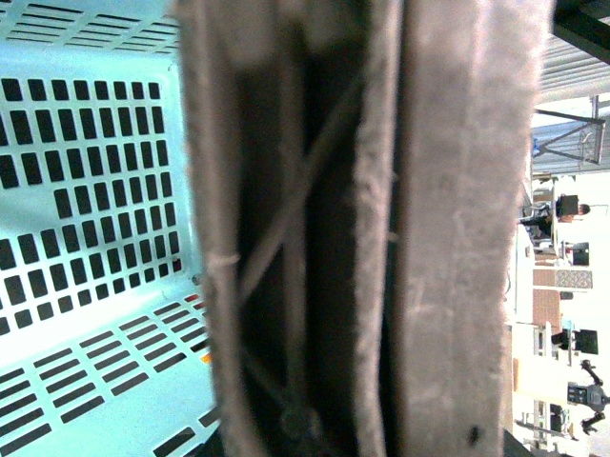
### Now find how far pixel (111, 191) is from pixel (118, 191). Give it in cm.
0.6 centimetres

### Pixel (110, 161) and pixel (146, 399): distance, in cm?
17.3 centimetres

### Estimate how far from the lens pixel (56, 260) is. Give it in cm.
27.6 centimetres

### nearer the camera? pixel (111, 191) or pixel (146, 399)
pixel (146, 399)

